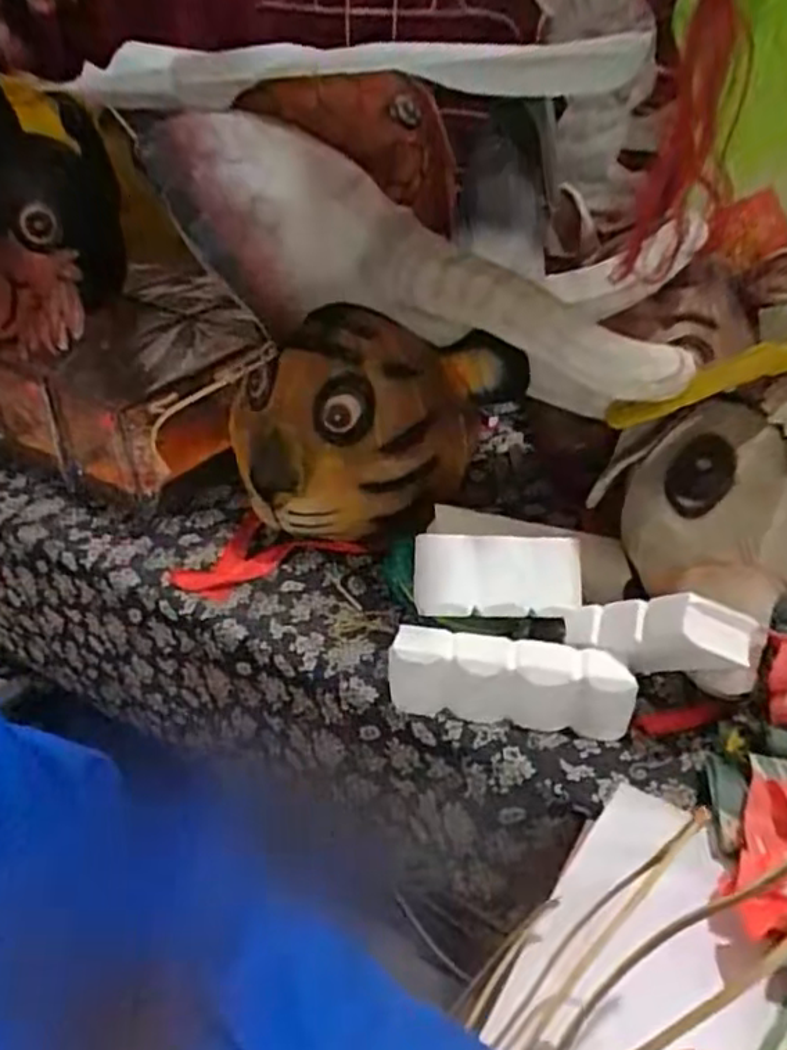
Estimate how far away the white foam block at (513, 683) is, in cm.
91.0
